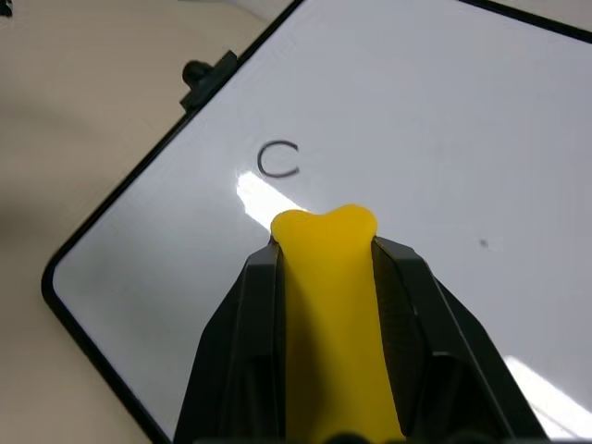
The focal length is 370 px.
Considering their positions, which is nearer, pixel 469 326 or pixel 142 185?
pixel 469 326

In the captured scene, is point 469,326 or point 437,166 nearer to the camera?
point 469,326

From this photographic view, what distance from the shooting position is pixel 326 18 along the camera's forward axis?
15.9 cm

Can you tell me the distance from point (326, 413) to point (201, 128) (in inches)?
4.55

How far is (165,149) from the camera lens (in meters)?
0.15

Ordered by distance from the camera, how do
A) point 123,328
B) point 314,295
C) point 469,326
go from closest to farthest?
point 469,326 < point 314,295 < point 123,328

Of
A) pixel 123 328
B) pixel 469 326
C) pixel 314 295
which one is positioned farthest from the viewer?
pixel 123 328

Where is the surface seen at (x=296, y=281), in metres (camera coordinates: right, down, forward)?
(0.001, 0.015, 0.095)

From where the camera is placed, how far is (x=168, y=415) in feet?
0.37

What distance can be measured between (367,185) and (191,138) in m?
0.07

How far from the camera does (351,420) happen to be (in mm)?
83

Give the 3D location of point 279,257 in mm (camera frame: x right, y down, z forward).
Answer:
(-3, 9, 94)

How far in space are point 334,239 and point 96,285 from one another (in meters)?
0.09

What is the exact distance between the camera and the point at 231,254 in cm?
12.8

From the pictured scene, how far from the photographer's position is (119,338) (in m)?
0.12

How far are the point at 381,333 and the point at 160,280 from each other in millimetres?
80

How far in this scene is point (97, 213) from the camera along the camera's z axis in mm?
145

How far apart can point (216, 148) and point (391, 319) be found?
0.321ft

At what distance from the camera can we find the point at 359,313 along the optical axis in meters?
0.09

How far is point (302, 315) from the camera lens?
93 millimetres

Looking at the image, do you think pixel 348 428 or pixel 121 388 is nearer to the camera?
pixel 348 428

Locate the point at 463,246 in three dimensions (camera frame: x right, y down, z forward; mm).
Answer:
(55, 8, 116)

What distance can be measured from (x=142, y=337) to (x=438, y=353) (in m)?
0.10
